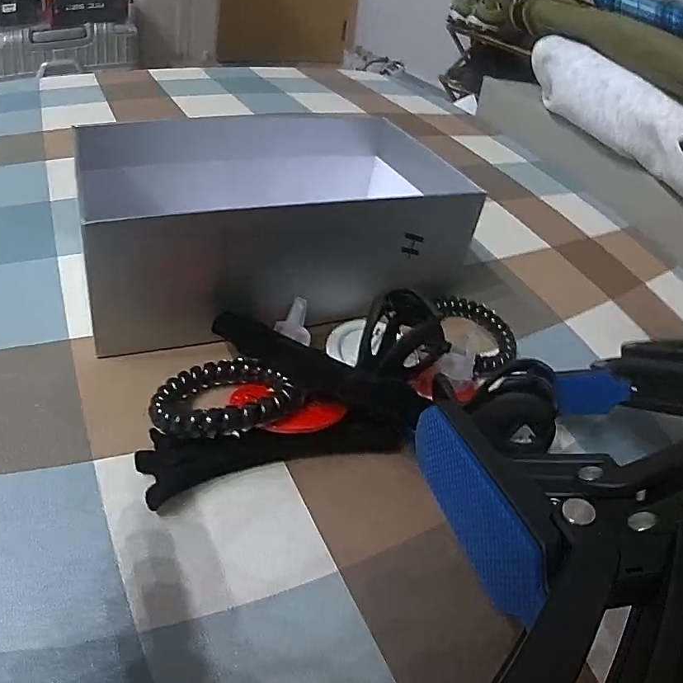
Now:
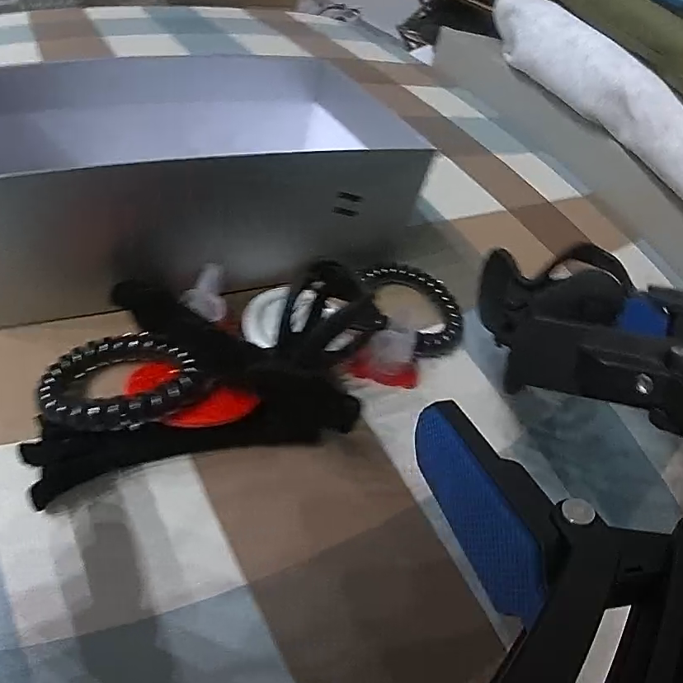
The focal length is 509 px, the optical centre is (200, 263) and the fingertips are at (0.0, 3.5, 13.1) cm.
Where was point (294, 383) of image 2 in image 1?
[377, 395]
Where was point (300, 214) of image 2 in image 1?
[371, 254]
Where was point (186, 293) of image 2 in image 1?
[278, 324]
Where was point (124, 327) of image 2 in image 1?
[224, 354]
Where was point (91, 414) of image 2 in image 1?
[206, 423]
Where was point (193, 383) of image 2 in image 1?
[289, 395]
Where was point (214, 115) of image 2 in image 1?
[285, 168]
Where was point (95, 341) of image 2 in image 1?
[199, 366]
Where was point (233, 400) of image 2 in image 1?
[324, 410]
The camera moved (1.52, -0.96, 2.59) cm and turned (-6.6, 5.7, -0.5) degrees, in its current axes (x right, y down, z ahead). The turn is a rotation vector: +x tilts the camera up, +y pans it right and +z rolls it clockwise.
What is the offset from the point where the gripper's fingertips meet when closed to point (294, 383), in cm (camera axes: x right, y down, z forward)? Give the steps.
Same point in image 1: (377, 395)
Lens distortion: too large to triangulate
Depth ~ 14.5 cm
Right of the camera = (x - centre x) * depth / focal length = (294 - 200) * 14.5 / 509 = 2.7 cm
Down from the camera = (y - centre y) * depth / focal length = (383 - 263) * 14.5 / 509 = 3.4 cm
Offset = (right, down, depth) - fingertips = (2.7, 3.4, 14.5) - (0.0, 3.5, 13.1) = (2.7, -0.1, 1.4) cm
Is that point where the fingertips would close? maybe
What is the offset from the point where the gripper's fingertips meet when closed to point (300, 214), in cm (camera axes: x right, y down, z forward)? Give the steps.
Same point in image 1: (371, 254)
Lens distortion: too large to triangulate
Depth ~ 18.6 cm
Right of the camera = (x - centre x) * depth / focal length = (300 - 200) * 18.6 / 509 = 3.7 cm
Down from the camera = (y - centre y) * depth / focal length = (214 - 263) * 18.6 / 509 = -1.8 cm
Offset = (right, down, depth) - fingertips = (3.7, -1.8, 18.6) - (0.0, 3.5, 13.1) = (3.7, -5.3, 5.5) cm
Is that point where the fingertips would close? no
